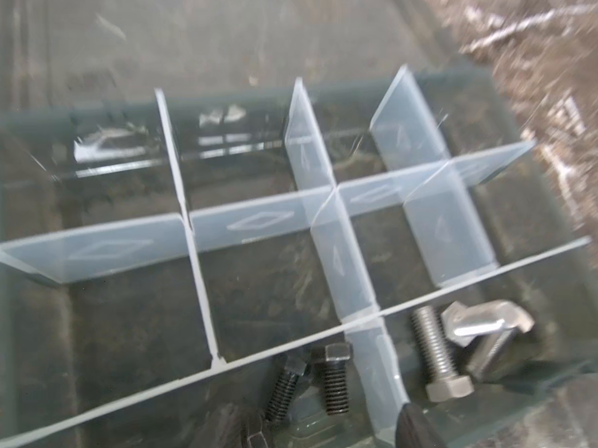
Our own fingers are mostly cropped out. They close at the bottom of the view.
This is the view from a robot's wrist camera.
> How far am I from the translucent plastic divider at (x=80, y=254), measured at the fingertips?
128 millimetres
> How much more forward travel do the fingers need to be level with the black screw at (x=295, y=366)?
65 millimetres
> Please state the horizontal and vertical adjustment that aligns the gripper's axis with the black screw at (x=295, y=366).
9 millimetres left and 46 millimetres down
